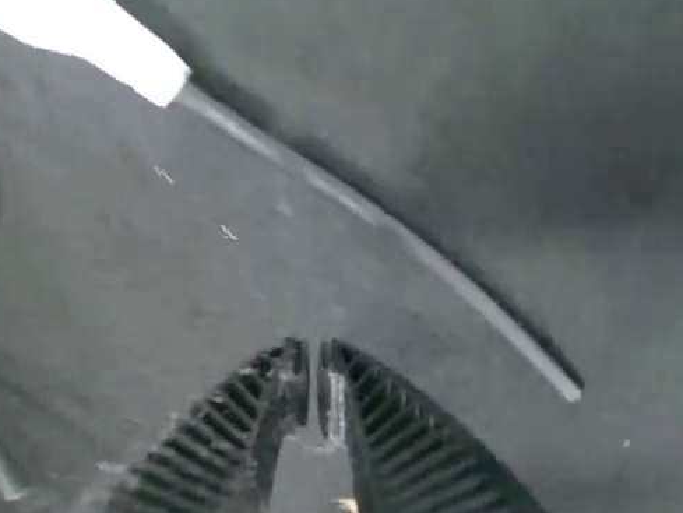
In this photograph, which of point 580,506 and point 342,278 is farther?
point 580,506

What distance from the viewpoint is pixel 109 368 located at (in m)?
0.172

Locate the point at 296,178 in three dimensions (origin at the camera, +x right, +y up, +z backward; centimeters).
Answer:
(-0.9, 1.6, -13.4)

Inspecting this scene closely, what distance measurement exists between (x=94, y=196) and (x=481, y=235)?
8.5 centimetres

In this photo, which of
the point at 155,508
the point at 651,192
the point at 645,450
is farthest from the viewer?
the point at 645,450

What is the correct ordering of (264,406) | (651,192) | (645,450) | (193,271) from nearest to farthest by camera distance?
(264,406) < (651,192) < (193,271) < (645,450)

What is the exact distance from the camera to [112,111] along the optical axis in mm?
128

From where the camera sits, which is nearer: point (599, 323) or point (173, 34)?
point (173, 34)

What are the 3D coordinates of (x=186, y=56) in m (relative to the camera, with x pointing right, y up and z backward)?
(-0.029, 0.037, -0.120)

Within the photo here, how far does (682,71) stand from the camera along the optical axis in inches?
4.57

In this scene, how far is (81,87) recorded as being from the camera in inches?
4.93

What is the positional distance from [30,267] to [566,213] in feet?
0.406

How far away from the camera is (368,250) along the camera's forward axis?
0.144m

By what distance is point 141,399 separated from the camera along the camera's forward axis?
0.179 meters

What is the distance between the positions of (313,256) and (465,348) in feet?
0.154

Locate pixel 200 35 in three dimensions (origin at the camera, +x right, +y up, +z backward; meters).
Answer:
(-0.026, 0.040, -0.117)

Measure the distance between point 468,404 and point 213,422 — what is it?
0.090m

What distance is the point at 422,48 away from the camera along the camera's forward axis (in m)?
0.116

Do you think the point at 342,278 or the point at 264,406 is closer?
the point at 264,406

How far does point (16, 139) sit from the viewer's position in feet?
0.436

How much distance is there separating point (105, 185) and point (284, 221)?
3.9 cm

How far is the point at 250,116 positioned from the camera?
126 millimetres

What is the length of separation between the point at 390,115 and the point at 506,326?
62 millimetres
